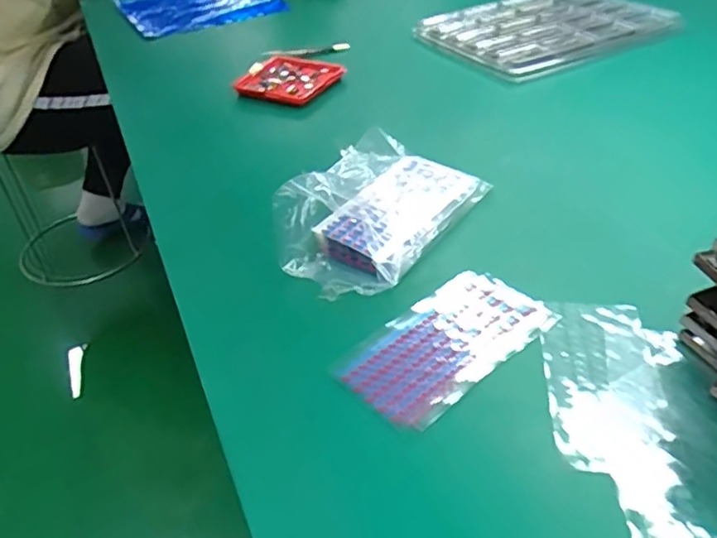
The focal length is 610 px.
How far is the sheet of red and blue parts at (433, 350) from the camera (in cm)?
38.5
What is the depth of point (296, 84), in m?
0.713
